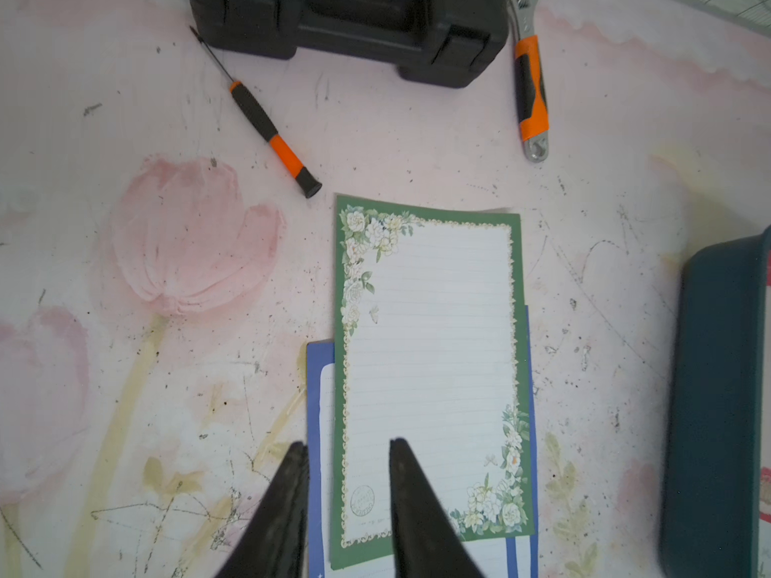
Are my fingertips within 20 cm of the storage box at (718, 393)?
[A] No
[B] Yes
[A]
